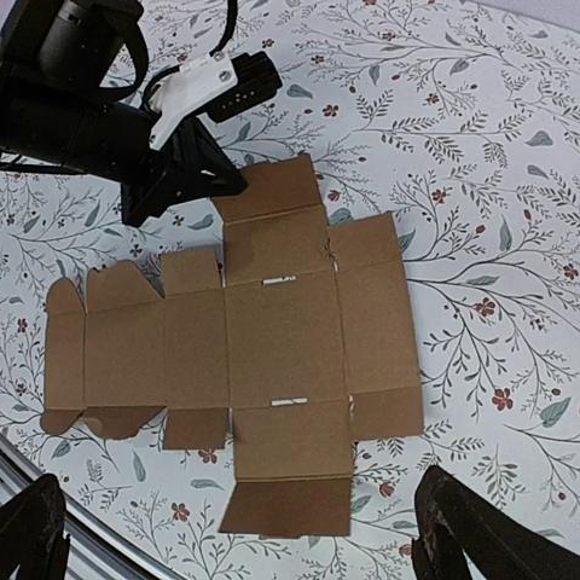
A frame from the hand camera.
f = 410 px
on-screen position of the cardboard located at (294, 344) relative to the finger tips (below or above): Above.
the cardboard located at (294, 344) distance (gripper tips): 9.8 in.
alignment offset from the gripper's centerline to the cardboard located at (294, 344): Right by 1.9 in, down by 3.8 in.
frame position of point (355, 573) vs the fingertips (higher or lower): Lower.
